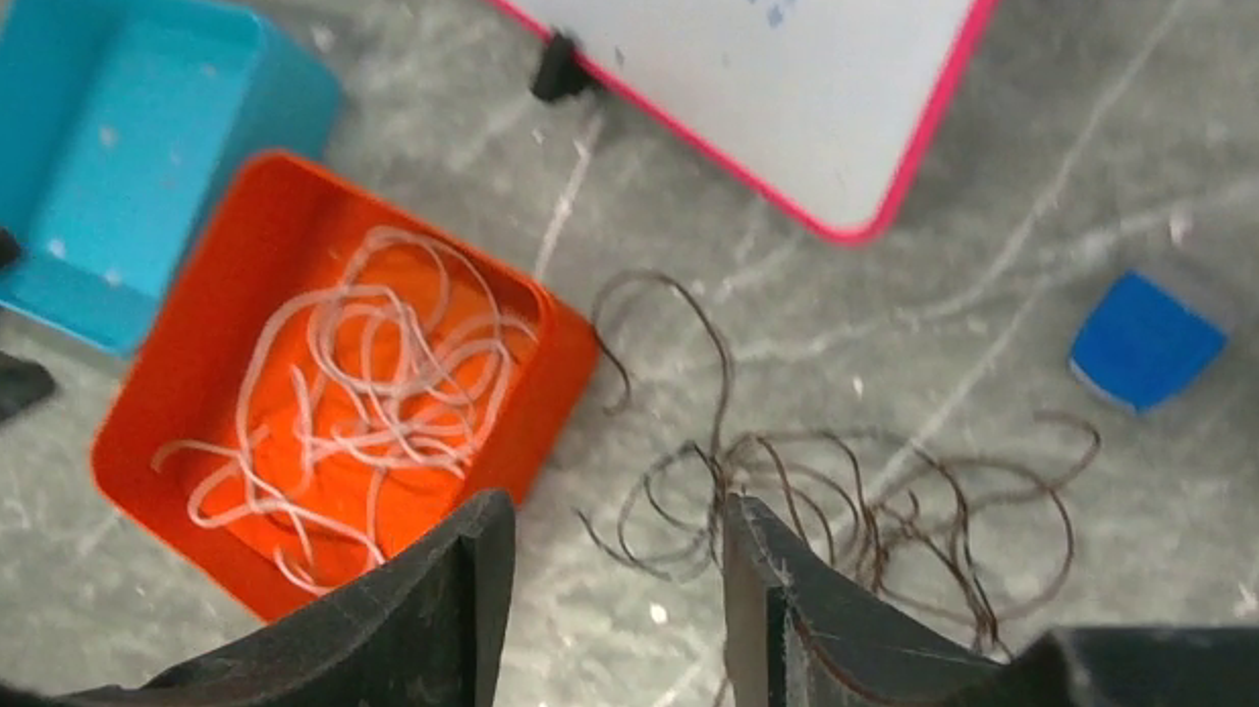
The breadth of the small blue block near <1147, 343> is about 1.7 inches.
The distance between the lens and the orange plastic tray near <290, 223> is 17.9 inches.
